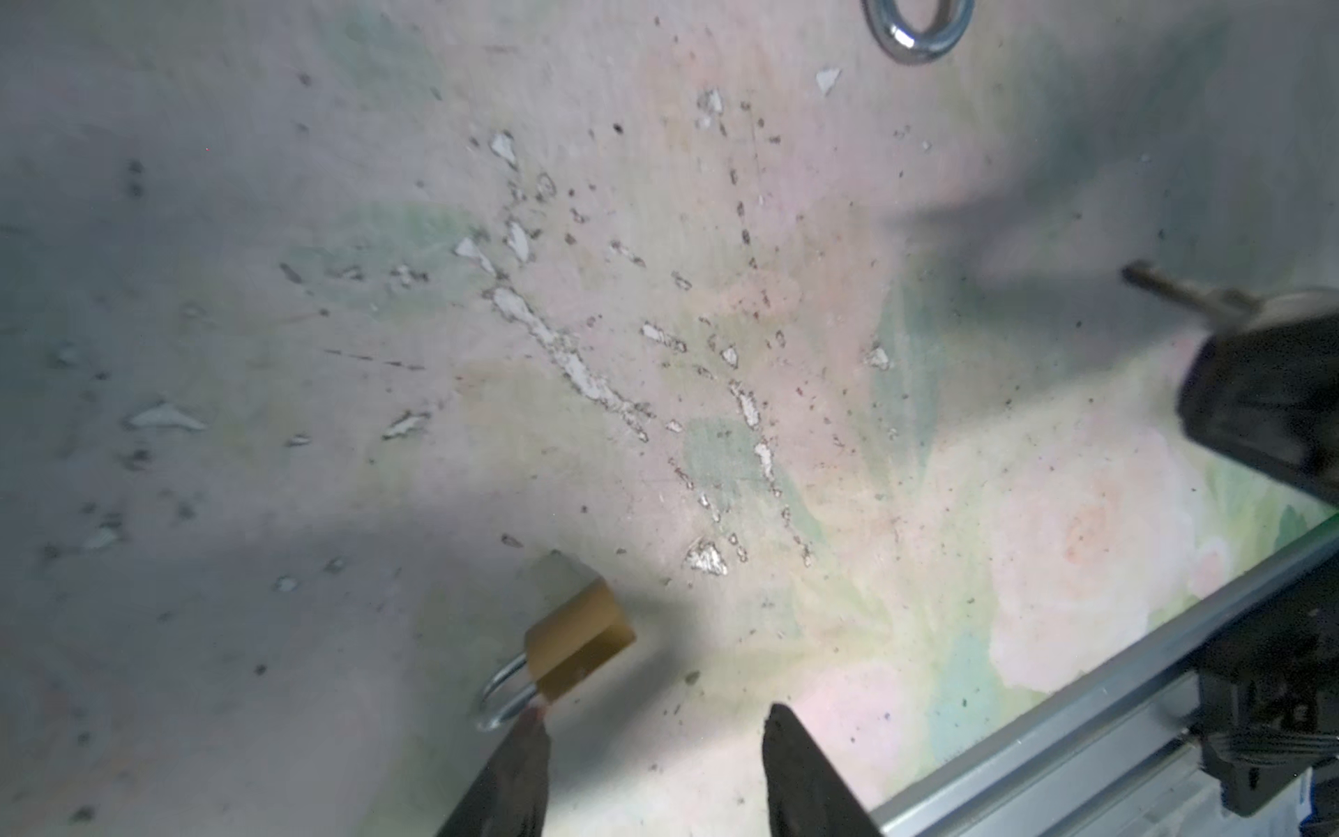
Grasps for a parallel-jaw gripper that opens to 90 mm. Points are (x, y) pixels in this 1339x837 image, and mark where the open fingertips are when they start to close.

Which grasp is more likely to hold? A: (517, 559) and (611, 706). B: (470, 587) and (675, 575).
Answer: A

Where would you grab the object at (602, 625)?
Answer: [[540, 566], [607, 686]]

